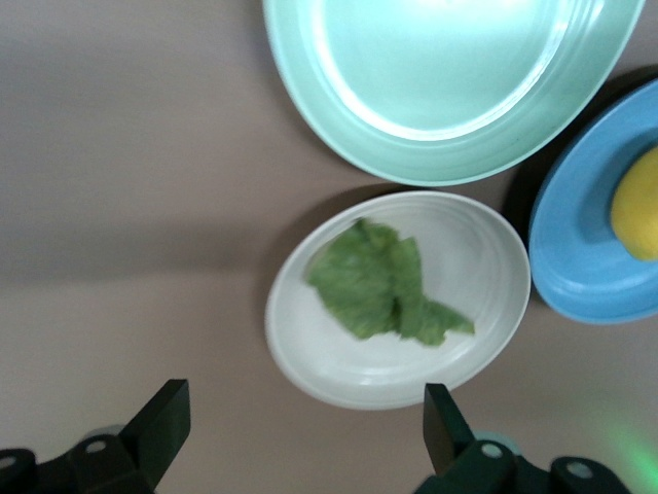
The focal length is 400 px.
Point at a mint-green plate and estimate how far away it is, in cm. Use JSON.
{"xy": [426, 92], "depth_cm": 23.7}
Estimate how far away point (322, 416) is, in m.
0.382
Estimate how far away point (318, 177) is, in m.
0.265
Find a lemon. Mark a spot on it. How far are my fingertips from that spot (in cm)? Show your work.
Where the fingertips would meet: at (307, 402), depth ≈ 16.4 cm
Lemon: at (633, 210), depth ≈ 27.2 cm
Ahead = object depth - fingertip depth = 27.2 - 16.4 = 10.8 cm
Right of the fingertips ≈ 21.8 cm
Down from the fingertips ≈ -9.0 cm
Total distance = √(ahead² + right² + down²) = √(10.8² + 21.8² + (-9.0)²) = 25.9 cm
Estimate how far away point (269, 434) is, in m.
0.385
